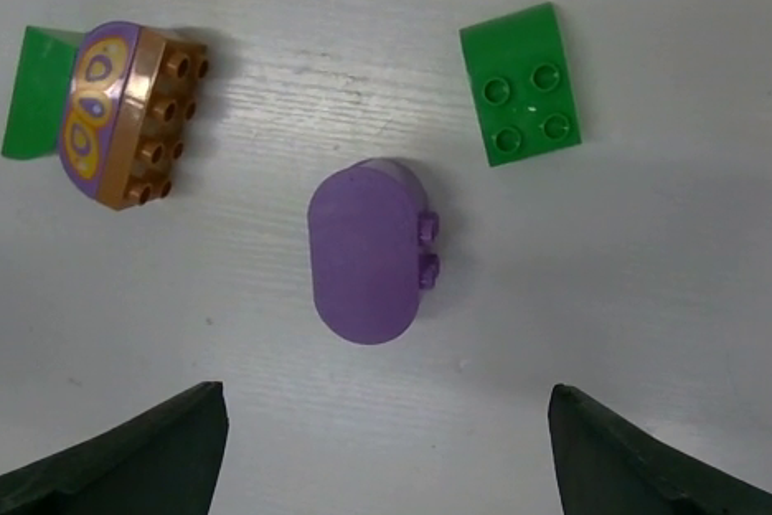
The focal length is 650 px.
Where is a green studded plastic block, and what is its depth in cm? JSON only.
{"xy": [515, 53], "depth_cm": 21.0}
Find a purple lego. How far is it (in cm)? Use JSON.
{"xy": [371, 223], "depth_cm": 22.1}
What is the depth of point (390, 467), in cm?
28.7
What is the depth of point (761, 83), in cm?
21.8
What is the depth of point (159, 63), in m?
0.21
